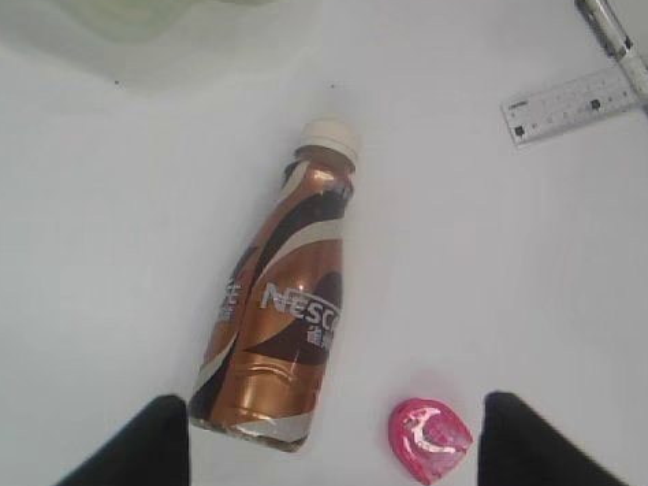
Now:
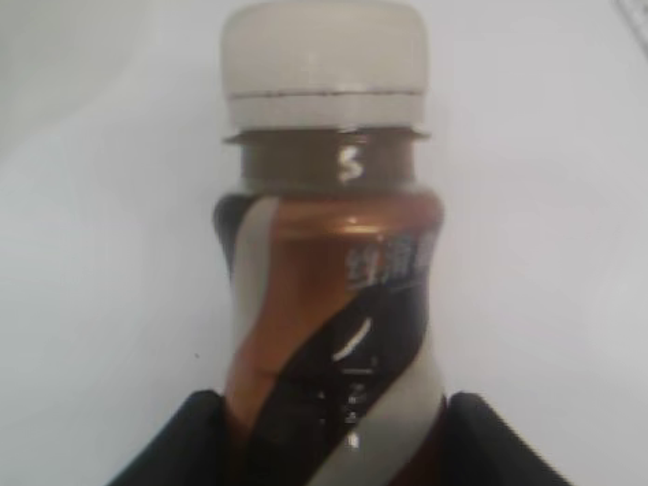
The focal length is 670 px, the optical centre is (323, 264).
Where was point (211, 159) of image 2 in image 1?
[311, 113]
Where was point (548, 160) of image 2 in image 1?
[459, 163]
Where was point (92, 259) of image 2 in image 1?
[244, 136]
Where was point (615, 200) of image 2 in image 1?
[485, 191]
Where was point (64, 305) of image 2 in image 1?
[225, 152]
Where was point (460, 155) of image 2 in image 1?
[420, 148]
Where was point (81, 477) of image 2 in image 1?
[203, 233]
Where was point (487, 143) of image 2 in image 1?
[433, 147]
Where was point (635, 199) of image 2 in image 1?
[493, 193]
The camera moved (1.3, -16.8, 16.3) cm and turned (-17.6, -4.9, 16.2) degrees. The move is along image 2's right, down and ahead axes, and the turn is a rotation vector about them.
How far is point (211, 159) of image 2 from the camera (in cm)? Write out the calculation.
Match in image 1: (311, 113)
Lens distortion: small
Without the rotation = (311, 113) rotated by (17.6, 4.9, -16.2) degrees = (292, -122)
Disparity in y = -122 − 159 = -281 px
Pixels from centre = -122 − 264 = -386 px
Depth = (focal length × move down − pixels from centre × move ahead) / disparity = (670 × (-16.8) − (-386) × 16.3) / (-281) = (-11256 − (-6291.8)) / (-281) = -4964.2 / (-281) = 17.7 cm
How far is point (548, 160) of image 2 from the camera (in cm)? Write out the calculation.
Match in image 1: (459, 163)
Lens distortion: small
Without the rotation = (459, 163) rotated by (17.6, 4.9, -16.2) degrees = (468, -117)
Disparity in y = -117 − 160 = -277 px
Pixels from centre = -117 − 264 = -381 px
Depth = (focal length × move down − pixels from centre × move ahead) / disparity = (670 × (-16.8) − (-381) × 16.3) / (-277) = (-11256 − (-6210.3)) / (-277) = -5045.7 / (-277) = 18.2 cm
